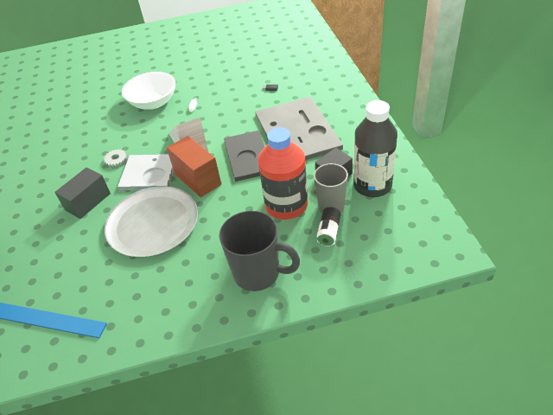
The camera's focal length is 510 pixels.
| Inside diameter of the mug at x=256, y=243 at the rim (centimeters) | 6.9 |
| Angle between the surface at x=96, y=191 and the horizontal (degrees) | 90 |
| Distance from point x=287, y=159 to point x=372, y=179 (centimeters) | 13.7 |
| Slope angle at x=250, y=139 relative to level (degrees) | 0 |
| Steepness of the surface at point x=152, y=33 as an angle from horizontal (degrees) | 0 |
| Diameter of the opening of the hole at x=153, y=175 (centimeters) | 3.7 |
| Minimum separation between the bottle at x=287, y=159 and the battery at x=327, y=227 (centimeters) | 3.0 |
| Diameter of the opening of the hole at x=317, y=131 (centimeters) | 3.0 |
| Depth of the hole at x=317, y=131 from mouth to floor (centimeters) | 0.8 |
